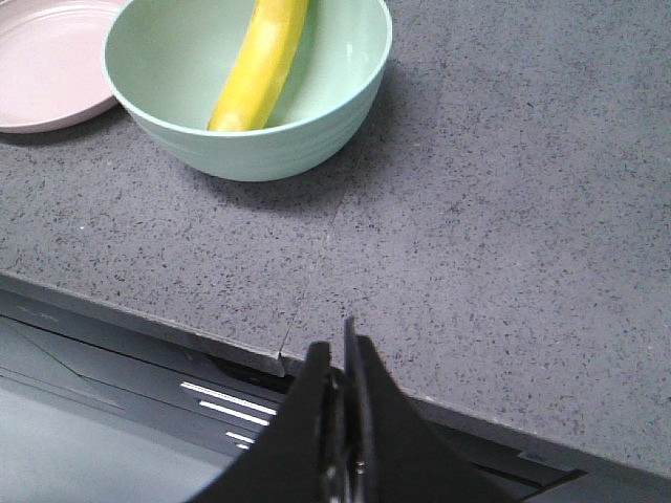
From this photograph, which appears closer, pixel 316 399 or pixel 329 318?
pixel 316 399

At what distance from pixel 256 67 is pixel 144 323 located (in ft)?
0.660

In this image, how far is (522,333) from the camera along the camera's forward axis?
33.0 cm

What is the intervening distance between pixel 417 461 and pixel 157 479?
3.748 ft

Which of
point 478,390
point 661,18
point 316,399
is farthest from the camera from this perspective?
point 661,18

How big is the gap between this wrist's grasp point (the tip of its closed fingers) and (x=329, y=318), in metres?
0.225

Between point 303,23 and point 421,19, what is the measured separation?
0.526 ft

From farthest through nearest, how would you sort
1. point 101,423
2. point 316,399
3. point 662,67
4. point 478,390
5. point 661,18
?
1. point 101,423
2. point 661,18
3. point 662,67
4. point 478,390
5. point 316,399

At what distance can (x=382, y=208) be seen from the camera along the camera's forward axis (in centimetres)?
38.7

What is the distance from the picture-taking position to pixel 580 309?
33.8 cm

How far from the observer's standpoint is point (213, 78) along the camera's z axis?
1.414 ft

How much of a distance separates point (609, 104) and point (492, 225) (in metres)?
0.168

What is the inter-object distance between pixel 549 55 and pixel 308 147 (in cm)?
28.1

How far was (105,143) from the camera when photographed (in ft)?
1.414

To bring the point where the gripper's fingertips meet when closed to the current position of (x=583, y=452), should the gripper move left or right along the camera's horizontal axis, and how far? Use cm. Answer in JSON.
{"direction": "right", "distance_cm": 13.9}

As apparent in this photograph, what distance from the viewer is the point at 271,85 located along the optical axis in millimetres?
392

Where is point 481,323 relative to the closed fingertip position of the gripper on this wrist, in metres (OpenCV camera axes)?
(0.094, 0.022, 0.219)

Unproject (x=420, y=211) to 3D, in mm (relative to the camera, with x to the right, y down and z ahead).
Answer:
(66, -21, 385)

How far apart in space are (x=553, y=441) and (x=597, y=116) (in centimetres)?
27.1

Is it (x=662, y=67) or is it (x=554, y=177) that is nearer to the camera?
(x=554, y=177)

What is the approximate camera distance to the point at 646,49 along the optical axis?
47.4 cm

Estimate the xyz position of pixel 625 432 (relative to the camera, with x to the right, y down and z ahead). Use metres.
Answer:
(0.167, 0.110, 0.297)

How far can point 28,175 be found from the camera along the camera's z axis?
41.4cm

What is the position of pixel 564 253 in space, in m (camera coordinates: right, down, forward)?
(0.162, 0.010, 0.361)

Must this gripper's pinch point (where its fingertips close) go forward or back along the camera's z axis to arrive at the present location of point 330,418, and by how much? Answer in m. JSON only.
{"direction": "back", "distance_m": 0.031}

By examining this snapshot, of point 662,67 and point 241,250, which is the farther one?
point 662,67

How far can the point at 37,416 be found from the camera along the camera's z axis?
3.698ft
